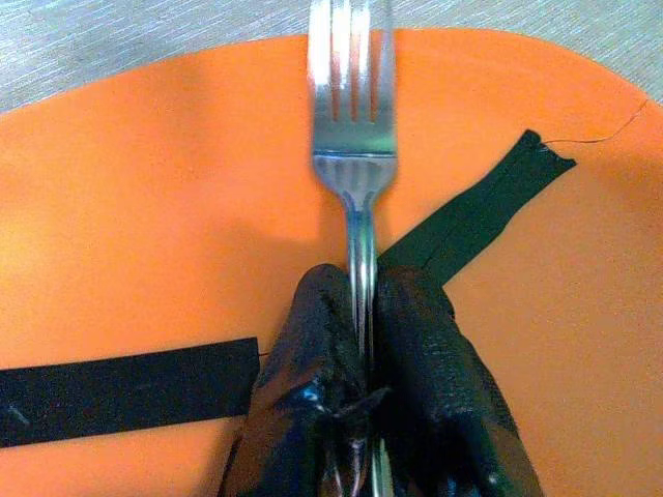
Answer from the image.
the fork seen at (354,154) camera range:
110 mm
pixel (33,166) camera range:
107 mm
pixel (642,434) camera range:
96 mm
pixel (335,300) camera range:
78 mm
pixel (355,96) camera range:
114 mm
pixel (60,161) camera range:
109 mm
